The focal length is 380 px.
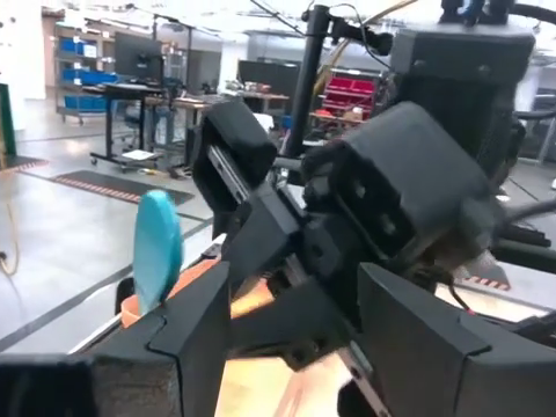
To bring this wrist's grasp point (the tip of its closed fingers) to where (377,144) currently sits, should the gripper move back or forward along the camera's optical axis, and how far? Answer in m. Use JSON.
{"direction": "forward", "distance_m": 0.027}

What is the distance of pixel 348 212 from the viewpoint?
0.168 metres

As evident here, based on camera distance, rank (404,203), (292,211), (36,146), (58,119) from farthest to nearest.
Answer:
(58,119), (36,146), (292,211), (404,203)

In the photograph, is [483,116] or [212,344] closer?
[212,344]

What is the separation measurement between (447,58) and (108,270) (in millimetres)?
2394

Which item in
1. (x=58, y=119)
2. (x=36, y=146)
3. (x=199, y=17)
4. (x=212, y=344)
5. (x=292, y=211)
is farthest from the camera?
(x=58, y=119)

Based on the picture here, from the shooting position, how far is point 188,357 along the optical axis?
63mm

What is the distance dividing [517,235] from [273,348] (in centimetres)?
91.2

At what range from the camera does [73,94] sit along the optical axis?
17.547 feet

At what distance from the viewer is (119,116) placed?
4.711 m

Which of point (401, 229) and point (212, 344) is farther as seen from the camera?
point (401, 229)

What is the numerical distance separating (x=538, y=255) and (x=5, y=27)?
5863 millimetres

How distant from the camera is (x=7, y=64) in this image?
15.024ft

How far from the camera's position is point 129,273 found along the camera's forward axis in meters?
2.228

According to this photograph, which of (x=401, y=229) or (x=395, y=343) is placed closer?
(x=395, y=343)

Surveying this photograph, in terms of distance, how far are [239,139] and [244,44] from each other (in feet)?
18.239

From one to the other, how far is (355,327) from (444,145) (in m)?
0.080

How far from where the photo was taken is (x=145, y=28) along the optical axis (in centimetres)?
517.2

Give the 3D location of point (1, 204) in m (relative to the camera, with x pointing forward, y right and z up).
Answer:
(2.921, -2.244, 0.033)

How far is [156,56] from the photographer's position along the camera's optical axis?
150.02 inches

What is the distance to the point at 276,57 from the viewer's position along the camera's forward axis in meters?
5.286

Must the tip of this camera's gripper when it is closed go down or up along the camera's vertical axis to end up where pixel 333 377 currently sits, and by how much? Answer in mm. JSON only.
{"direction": "down", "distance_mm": 191}

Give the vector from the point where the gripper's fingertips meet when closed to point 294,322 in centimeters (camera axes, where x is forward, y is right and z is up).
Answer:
(4.3, 0.1, -2.6)

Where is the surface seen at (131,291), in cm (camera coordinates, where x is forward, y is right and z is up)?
(53.5, -21.4, -12.1)

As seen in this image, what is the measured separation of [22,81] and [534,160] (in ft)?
23.849

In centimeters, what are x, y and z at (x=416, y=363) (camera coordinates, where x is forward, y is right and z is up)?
(7.5, 2.7, -3.1)

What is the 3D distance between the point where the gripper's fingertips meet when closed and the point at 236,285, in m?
0.059
